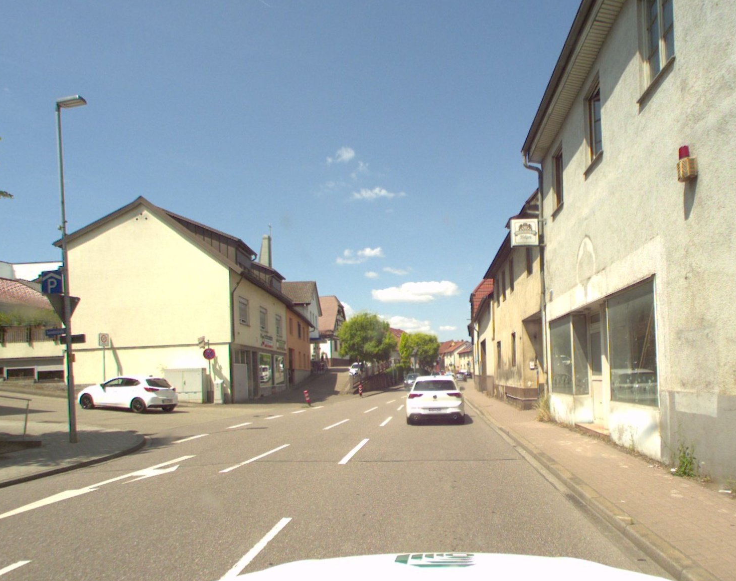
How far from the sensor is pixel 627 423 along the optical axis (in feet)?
23.5

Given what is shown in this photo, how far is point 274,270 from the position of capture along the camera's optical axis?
35.7 m

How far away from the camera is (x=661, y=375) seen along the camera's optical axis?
6.12 metres

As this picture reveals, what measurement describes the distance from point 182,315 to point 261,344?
604 centimetres

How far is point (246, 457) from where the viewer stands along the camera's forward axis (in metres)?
8.97

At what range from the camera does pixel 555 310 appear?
11703mm

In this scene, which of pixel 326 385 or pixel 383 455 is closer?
pixel 383 455

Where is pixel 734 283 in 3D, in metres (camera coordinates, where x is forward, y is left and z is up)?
(4.68, -3.80, 0.08)

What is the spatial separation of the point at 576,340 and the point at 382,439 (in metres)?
5.75

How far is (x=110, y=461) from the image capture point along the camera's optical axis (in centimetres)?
1026

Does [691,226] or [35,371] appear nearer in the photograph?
[691,226]

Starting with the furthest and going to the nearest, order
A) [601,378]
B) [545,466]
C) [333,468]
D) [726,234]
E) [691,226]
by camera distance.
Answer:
[601,378] > [333,468] > [545,466] > [691,226] > [726,234]

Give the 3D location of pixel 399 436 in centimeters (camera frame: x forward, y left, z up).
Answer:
(1105, -75, -340)

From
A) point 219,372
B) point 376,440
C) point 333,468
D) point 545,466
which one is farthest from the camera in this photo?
point 219,372

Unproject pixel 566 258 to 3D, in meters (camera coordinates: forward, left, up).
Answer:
(10.78, -4.52, 0.72)

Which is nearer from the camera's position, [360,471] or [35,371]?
[360,471]

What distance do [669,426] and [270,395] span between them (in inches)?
1171

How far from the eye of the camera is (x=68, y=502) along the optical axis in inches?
251

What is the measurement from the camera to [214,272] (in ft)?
88.0

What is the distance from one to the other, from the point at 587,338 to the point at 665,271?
4.43 meters

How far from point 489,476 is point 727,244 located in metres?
4.20

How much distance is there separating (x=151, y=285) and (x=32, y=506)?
2229 cm

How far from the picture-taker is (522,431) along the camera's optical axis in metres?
10.5
